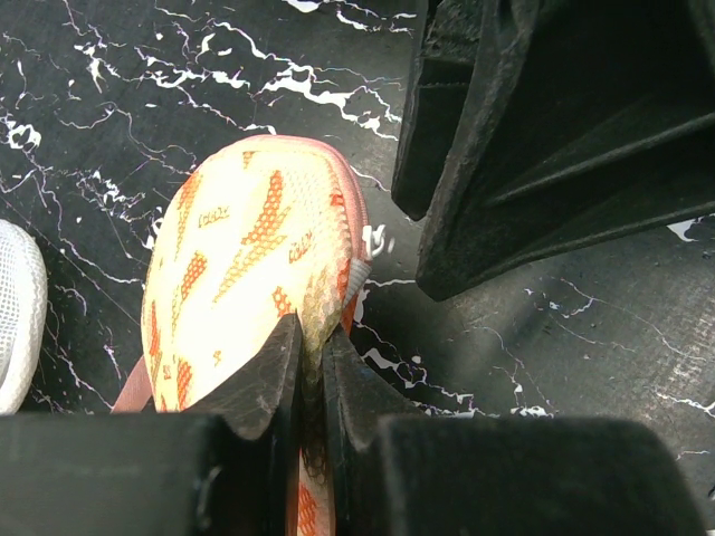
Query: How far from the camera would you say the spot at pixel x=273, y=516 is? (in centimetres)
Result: Roughly 6 centimetres from the viewpoint.
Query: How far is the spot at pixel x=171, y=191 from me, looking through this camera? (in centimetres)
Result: Depth: 33 centimetres.
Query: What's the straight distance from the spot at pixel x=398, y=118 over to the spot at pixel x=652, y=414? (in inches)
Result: The distance is about 8 inches.
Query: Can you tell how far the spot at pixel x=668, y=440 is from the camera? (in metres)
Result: The spot at pixel x=668, y=440 sits about 0.22 metres away.
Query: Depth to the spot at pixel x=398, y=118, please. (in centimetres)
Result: That's 29 centimetres.
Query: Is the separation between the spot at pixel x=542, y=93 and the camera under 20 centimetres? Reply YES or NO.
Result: YES
